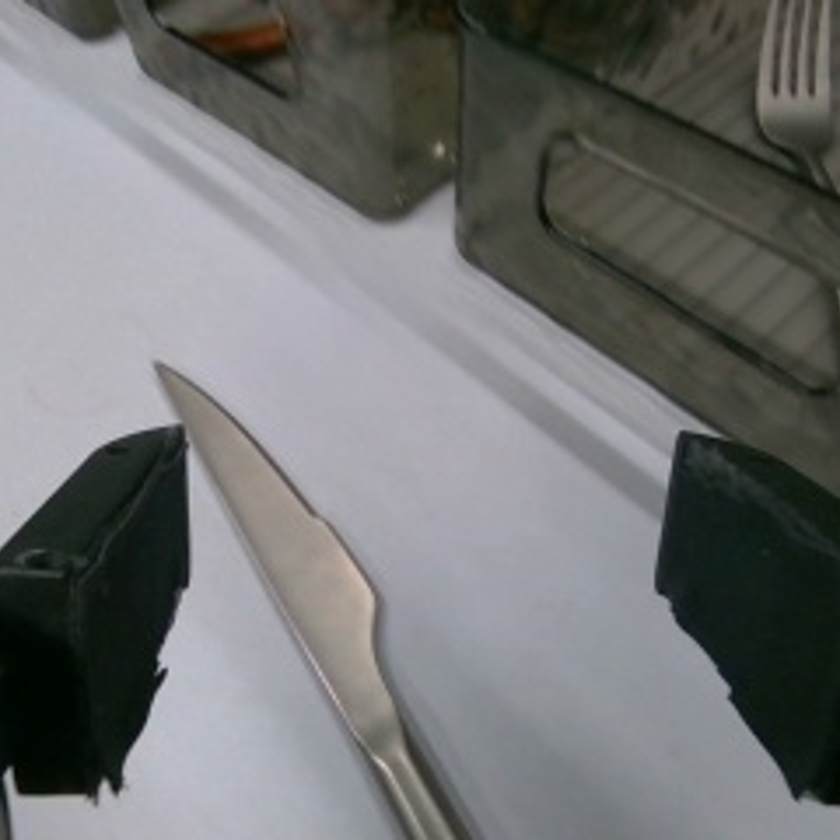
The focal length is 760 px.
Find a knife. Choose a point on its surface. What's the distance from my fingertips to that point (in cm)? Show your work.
Where the fingertips would meet: pixel (409, 464), depth ≈ 11.2 cm
Knife: pixel (309, 561), depth ≈ 18.7 cm
Forward = object depth - fingertip depth = 18.7 - 11.2 = 7.5 cm
Right of the fingertips ≈ -1.8 cm
Down from the fingertips ≈ 2.8 cm
Straight-line distance = √(forward² + right² + down²) = √(7.5² + (-1.8)² + 2.8²) = 8.2 cm
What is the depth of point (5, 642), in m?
0.07
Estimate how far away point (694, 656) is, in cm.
16.5
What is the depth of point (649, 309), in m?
0.19
